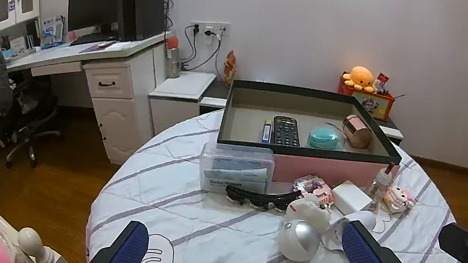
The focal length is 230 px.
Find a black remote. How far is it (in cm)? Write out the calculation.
Location: (285, 133)
Opposite edges: (273, 129), (297, 132)
Span in pixels = √((297 − 273)² + (132 − 129)²) = 24 px
Actual span ≈ 4.3 cm
Distance = focal length × actual span / span in pixels = 230 × 4.3 / 24 = 41.2 cm
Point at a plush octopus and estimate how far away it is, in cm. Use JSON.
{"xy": [359, 79], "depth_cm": 115.5}
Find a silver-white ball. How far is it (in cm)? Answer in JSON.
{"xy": [298, 238], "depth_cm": 21.3}
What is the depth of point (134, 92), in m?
1.053
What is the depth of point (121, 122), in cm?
114.6
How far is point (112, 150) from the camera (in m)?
1.279
